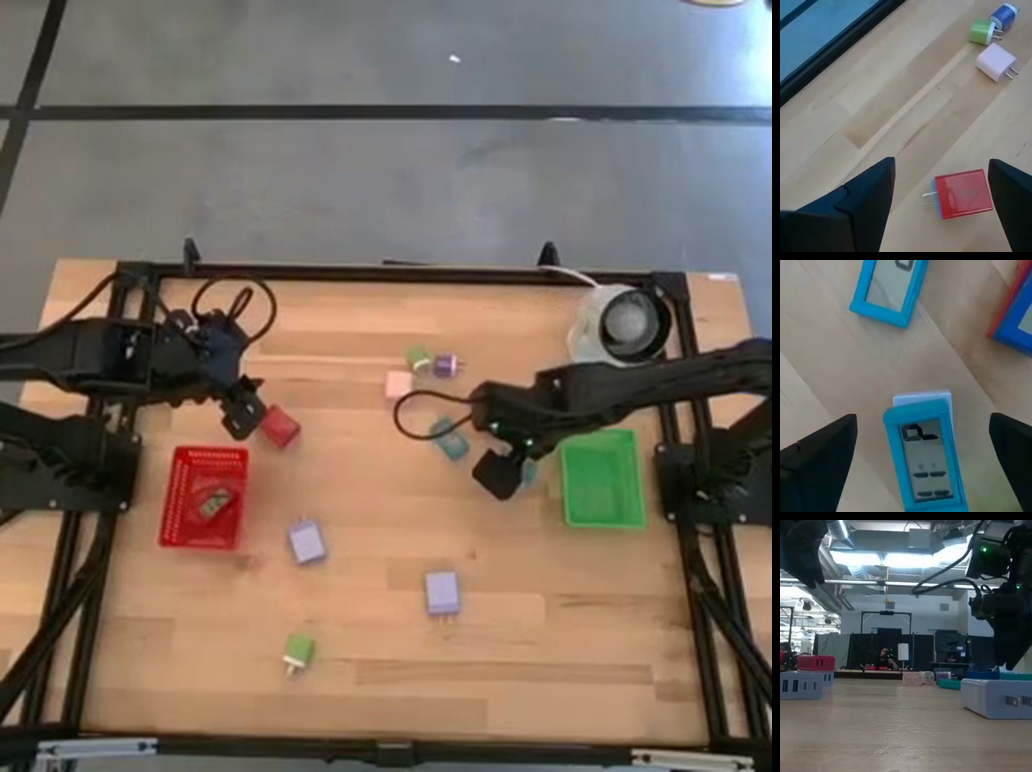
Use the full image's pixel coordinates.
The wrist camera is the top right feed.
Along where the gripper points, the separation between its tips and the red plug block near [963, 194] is 108 millimeters.
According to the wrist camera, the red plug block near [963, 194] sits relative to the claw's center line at 94 millimeters down.
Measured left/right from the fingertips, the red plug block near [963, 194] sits 37 millimeters to the right.
